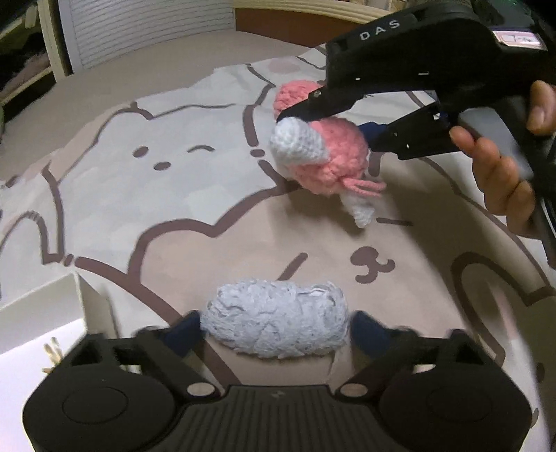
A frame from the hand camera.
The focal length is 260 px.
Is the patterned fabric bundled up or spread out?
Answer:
The patterned fabric is spread out flat across the surface.
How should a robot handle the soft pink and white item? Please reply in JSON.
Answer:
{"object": "soft pink and white item", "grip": "gentle pinch around the middle", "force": "low", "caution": "avoid snagging or pulling the loose strands"}
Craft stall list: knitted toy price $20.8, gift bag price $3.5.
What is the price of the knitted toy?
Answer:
$20.8
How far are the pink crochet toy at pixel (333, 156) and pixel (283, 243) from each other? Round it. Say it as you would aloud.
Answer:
Three inches.
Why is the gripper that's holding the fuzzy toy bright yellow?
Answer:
It isn't yellow; the gripper holding the toy is black.
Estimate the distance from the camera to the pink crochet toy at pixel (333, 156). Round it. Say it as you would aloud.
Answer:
Five inches.
